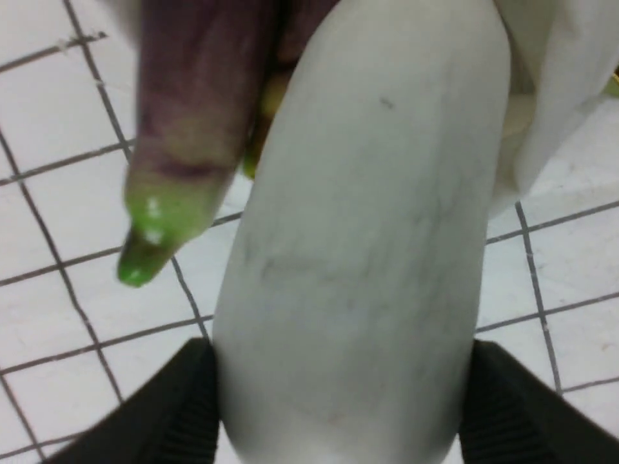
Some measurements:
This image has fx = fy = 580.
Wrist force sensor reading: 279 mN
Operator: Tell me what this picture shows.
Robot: A long pale object sits between dark gripper fingers, with a purple item with a green tip and other things behind it on a white surface with a dark grid.
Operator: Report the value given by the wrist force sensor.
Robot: The wrist force sensor reads 279 mN.
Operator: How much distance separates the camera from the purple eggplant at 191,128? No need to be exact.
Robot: Roughly 156 millimeters.
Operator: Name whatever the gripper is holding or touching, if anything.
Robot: A long, pale greenish-white object
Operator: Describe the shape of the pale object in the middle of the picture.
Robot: It is long and rounded, like a thick cylinder with a narrower far end.
